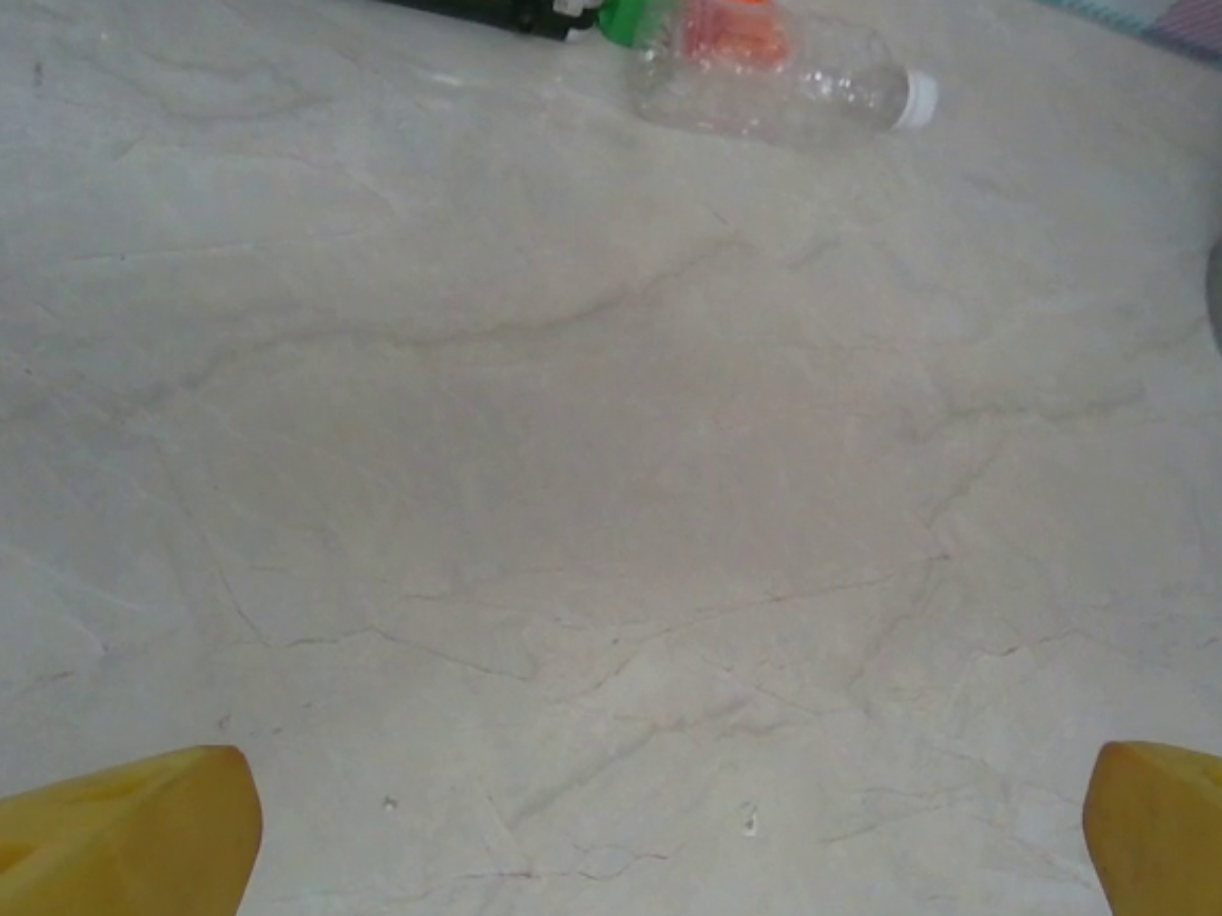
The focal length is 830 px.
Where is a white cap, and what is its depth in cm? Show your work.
Pixel: (921, 104)
Edges: (913, 126), (924, 75)
Size in the image = √((924 − 913)² + (126 − 75)²) = 52 px
True size ≈ 2.6 cm
Depth = focal length × true size ÷ size in the image = 830 × 2.6 ÷ 52 = 41.5 cm
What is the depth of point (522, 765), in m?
0.300
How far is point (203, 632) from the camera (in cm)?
27.7
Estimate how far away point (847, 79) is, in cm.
43.2
